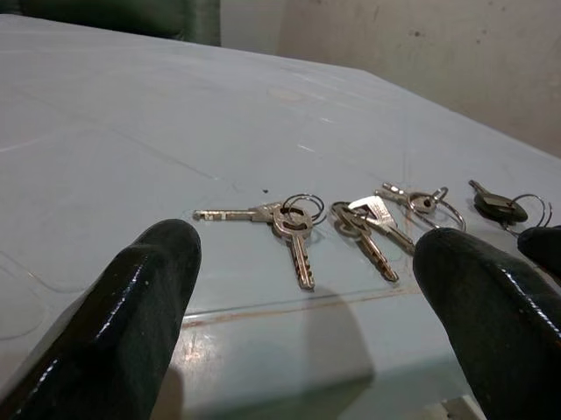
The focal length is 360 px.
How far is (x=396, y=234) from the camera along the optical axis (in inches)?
8.04

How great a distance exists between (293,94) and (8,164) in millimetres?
356

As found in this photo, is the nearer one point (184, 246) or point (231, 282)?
point (184, 246)

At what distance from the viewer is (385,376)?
0.13 m

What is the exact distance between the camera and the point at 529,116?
0.83 meters

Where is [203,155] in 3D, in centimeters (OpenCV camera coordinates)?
(-5.7, -3.8, 25.0)

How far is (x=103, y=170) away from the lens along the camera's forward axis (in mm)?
203

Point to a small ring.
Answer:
(320, 206)

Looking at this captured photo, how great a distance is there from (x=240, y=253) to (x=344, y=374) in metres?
0.07

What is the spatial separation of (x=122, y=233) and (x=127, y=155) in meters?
0.08

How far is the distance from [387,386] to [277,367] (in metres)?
0.04

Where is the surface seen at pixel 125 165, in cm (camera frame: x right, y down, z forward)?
(-9.5, -2.6, 21.2)

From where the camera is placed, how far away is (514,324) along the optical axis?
0.07 meters

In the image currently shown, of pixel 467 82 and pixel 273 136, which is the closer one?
pixel 273 136

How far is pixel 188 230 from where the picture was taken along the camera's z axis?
97mm

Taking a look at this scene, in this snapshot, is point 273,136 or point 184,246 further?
point 273,136

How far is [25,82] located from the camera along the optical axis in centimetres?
30.4

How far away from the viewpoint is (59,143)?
219 millimetres
